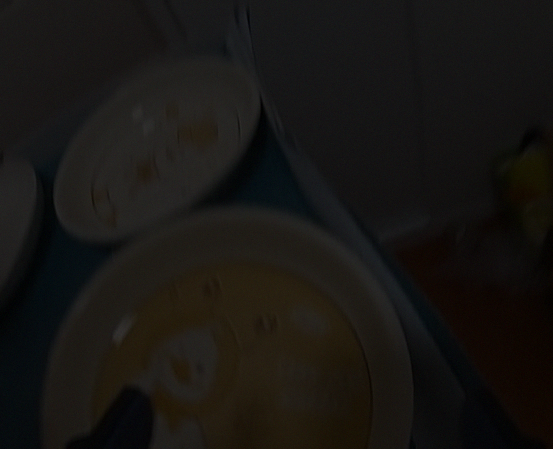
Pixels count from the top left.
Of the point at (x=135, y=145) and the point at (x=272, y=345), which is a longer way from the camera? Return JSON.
{"answer": "point at (x=135, y=145)"}
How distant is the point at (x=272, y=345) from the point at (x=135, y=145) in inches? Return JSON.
{"answer_in": 8.8}
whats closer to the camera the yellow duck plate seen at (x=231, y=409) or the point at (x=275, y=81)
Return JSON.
{"answer": "yellow duck plate seen at (x=231, y=409)"}
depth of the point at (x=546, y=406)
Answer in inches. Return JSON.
{"answer_in": 27.6}
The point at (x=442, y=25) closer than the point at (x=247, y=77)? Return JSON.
{"answer": false}
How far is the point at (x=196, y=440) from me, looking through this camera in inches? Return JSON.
{"answer_in": 7.9}
